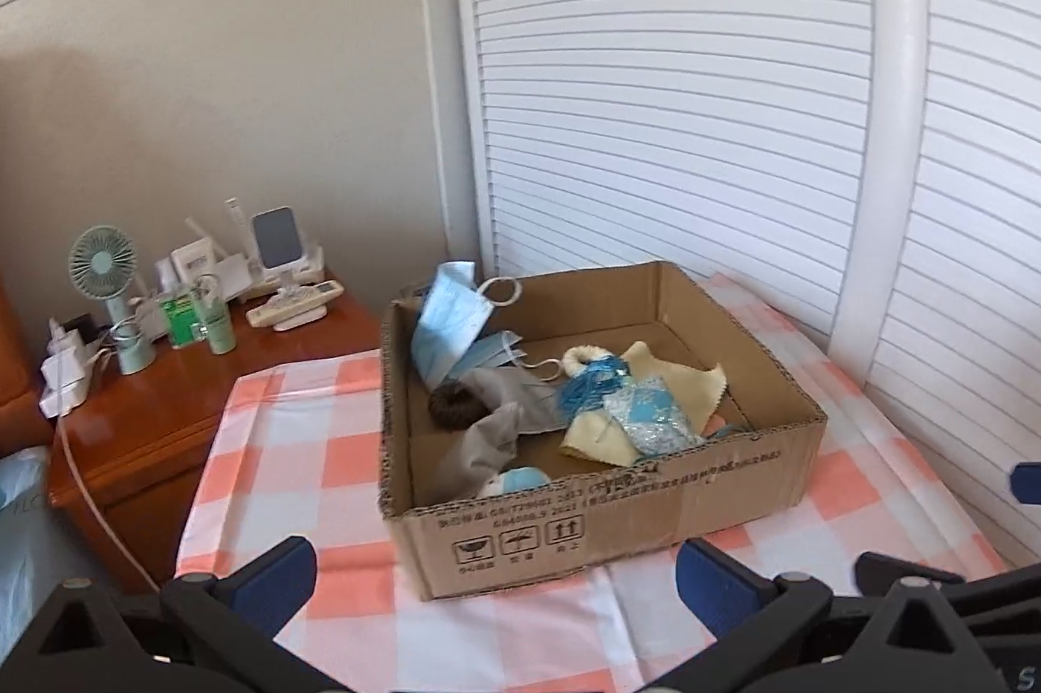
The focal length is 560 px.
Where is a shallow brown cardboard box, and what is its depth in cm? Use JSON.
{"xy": [595, 514], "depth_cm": 27.6}
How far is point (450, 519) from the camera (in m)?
0.258
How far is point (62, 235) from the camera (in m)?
0.652
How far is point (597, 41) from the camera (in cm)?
59.7
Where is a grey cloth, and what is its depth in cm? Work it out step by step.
Pixel: (500, 386)
Edge pixels: (486, 367), (560, 430)
Size in the image = √((560 − 486)² + (430 − 367)²) = 97 px
Physical size ≈ 6.8 cm
Distance from the camera = focal length × physical size ÷ size in the image = 560 × 6.8 ÷ 97 = 39.3 cm
